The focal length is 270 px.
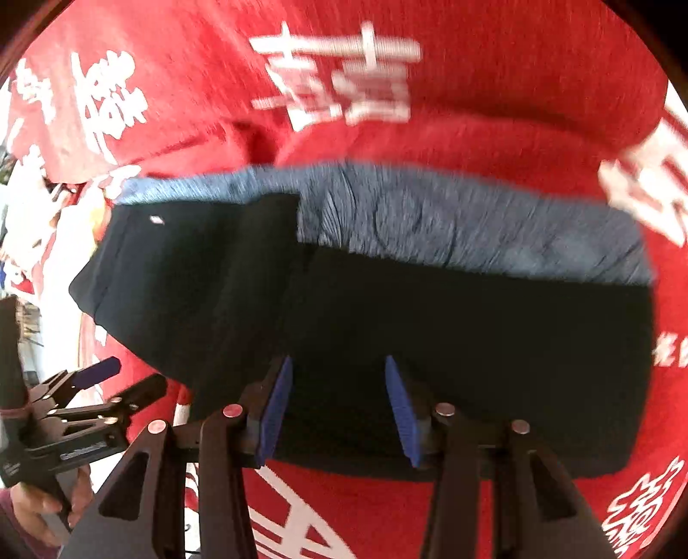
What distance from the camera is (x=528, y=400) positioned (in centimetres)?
12.0

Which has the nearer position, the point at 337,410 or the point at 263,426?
the point at 263,426

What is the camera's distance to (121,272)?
0.855 feet

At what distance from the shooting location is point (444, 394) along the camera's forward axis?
0.442 feet

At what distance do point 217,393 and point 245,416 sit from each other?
111 millimetres

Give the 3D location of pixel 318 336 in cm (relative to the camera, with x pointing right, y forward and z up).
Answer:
(-1.2, 16.4, -2.7)

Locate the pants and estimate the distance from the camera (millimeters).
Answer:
[473, 344], 138 millimeters

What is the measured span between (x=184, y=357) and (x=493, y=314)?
23.5 centimetres

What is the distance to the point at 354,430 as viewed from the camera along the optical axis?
0.141 metres

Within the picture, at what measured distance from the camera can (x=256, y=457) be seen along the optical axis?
0.213ft

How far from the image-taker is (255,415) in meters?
0.079

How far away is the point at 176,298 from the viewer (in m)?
0.214

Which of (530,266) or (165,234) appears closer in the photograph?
(530,266)

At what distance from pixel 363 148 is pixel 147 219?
0.275 metres

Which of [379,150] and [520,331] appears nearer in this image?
[520,331]

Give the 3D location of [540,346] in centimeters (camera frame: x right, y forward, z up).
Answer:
(12.6, 12.6, -3.3)

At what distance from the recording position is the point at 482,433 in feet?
0.226

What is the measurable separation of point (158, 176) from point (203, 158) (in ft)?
0.308
